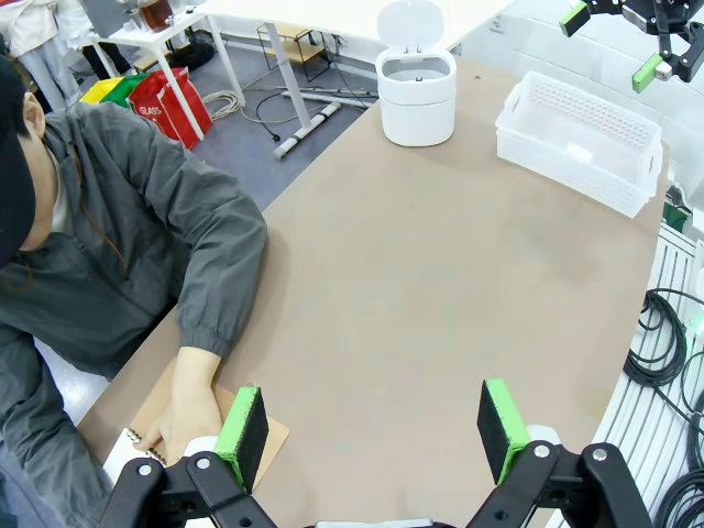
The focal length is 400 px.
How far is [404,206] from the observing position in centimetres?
61.3

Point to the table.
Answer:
(440, 275)

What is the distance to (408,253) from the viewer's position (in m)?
0.57

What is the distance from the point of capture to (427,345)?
1.622 ft

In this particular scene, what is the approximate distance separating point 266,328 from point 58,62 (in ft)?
10.95

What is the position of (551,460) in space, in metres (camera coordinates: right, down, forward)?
(0.051, 0.048, 0.084)

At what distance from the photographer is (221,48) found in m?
2.02

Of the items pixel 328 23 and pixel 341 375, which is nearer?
pixel 341 375

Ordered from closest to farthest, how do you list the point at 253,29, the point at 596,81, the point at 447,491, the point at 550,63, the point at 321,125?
the point at 447,491
the point at 596,81
the point at 550,63
the point at 321,125
the point at 253,29

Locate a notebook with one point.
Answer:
(273, 438)

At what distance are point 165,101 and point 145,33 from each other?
1.374 ft

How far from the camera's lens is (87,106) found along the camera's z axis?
468 millimetres

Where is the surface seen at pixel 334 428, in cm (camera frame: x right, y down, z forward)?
(-1.9, 19.2, 45.7)

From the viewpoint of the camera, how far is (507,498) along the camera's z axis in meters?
0.07

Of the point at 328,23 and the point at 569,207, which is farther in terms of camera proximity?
the point at 328,23

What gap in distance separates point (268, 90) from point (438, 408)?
2495 millimetres

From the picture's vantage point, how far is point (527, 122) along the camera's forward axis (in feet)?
2.23

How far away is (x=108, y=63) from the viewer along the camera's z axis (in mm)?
2313

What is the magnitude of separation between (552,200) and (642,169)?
22.5 centimetres
